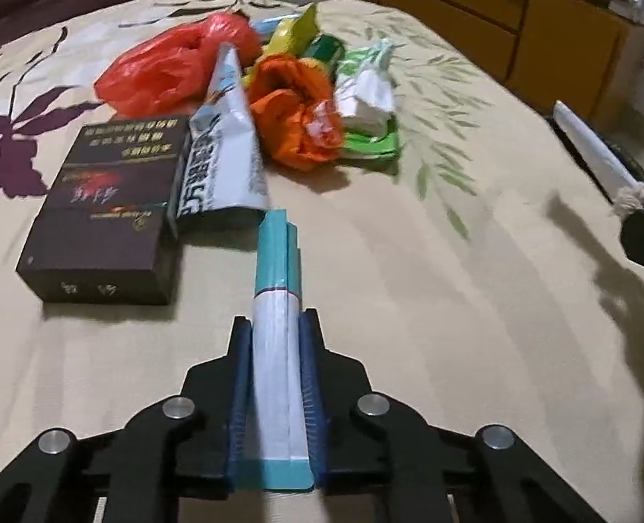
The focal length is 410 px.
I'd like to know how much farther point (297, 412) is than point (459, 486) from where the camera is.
2.7 centimetres.
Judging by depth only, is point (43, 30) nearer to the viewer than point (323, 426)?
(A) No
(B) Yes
A
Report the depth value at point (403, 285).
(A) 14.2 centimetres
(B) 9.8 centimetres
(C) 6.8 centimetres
A
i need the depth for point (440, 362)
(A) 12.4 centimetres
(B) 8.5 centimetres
A
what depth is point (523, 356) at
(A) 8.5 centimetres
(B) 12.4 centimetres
B
